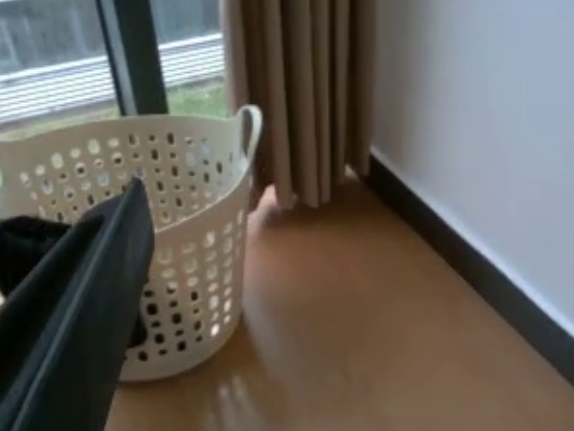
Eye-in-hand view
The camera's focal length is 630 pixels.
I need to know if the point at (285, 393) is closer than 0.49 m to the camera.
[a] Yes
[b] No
b

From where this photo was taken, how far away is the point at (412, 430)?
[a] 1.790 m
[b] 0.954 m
b

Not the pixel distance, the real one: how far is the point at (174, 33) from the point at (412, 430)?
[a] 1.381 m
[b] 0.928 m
b

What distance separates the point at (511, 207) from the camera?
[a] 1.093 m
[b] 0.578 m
a

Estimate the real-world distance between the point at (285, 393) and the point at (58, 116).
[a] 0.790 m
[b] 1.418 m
a

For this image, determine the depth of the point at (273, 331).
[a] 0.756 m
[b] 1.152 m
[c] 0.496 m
b

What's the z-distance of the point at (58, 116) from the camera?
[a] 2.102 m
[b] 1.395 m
b

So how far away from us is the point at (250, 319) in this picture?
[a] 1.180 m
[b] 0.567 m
a

